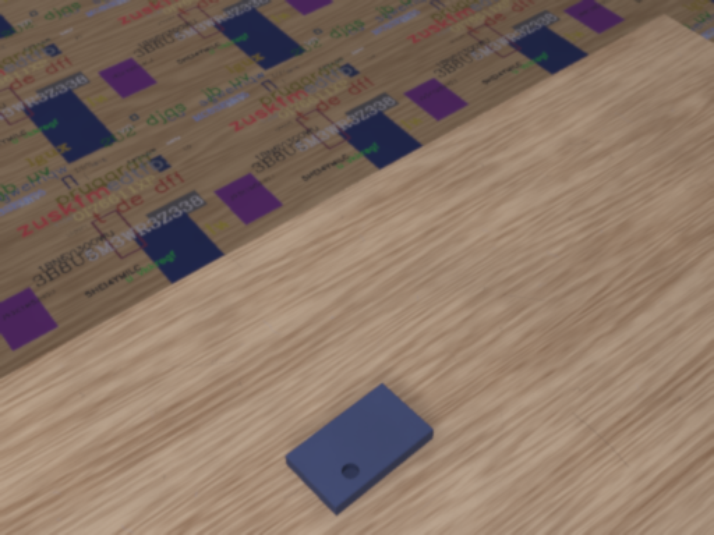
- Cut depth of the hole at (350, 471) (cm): 0.5
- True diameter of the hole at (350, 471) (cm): 0.9
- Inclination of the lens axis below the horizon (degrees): 49
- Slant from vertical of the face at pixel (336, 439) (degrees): 90
